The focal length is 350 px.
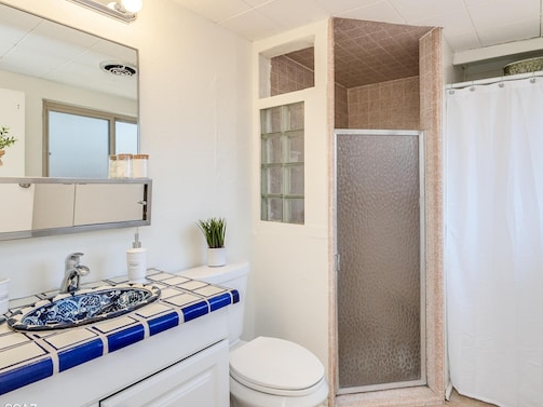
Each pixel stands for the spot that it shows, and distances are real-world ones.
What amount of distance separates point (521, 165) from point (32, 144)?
237 cm

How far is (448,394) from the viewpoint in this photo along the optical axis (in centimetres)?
211

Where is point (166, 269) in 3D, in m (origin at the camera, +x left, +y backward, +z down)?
(0.54, -1.84, 0.34)

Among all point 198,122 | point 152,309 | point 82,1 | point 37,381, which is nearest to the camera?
point 37,381

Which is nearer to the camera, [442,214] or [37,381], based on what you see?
[37,381]

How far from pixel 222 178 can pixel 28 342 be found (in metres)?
1.29

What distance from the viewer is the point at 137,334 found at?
109 cm

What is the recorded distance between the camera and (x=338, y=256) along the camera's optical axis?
209 centimetres

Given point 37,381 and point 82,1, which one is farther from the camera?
point 82,1

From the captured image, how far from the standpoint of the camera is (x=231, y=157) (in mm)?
2167

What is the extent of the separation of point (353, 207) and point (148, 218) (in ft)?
3.83

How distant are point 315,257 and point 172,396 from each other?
1.09 meters

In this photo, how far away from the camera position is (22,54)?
53.1 inches

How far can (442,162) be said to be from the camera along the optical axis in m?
2.07

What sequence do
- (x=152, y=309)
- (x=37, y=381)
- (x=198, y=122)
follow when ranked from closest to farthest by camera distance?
(x=37, y=381), (x=152, y=309), (x=198, y=122)

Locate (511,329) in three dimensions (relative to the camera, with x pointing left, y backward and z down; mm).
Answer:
(-1383, -1949, 727)

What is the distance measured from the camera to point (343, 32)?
2091 mm

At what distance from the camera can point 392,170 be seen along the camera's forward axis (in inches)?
84.0

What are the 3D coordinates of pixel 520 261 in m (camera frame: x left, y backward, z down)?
(-1.42, -1.91, 0.33)

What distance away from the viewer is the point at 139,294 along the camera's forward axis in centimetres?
143

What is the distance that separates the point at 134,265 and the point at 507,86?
2186mm

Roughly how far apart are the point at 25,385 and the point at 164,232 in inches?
38.6

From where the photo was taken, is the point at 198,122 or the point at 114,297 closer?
the point at 114,297
